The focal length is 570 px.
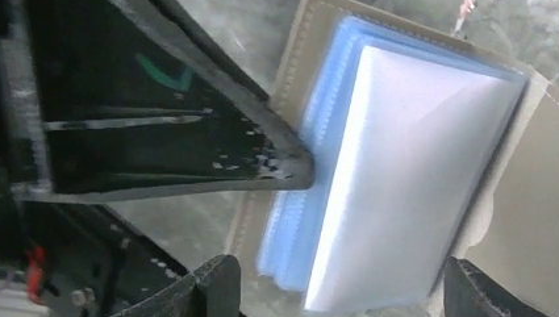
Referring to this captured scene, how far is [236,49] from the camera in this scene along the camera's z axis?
29.5 cm

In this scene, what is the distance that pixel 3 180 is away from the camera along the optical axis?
0.176 meters

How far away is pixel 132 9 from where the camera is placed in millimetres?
165

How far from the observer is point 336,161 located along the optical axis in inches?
7.35

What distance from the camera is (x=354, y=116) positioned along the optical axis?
0.588 feet

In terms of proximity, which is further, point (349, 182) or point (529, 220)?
point (529, 220)

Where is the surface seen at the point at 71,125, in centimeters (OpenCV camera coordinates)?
(-6.0, -0.9, 17.8)

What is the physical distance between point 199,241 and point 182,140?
0.147m

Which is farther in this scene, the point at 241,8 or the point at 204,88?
the point at 241,8

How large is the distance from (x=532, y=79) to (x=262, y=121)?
106mm

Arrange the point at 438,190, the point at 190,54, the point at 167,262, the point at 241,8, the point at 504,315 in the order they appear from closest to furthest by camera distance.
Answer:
the point at 504,315, the point at 190,54, the point at 438,190, the point at 241,8, the point at 167,262

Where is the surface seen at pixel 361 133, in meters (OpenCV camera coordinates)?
(0.026, -0.008, 0.179)

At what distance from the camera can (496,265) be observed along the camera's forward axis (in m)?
0.221

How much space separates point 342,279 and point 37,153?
0.103 meters

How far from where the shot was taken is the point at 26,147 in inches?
6.84

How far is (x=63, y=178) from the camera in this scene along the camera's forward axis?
181 mm

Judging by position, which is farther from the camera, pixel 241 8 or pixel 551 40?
pixel 241 8

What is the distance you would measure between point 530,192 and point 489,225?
0.071 ft

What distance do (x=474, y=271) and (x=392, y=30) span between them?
0.087m

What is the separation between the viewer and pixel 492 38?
0.217m

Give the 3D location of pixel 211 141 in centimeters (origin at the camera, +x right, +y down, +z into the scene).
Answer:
(-2.1, -0.5, 18.6)

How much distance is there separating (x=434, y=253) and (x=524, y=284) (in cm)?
3.8

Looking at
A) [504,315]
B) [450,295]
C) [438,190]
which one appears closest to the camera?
[504,315]
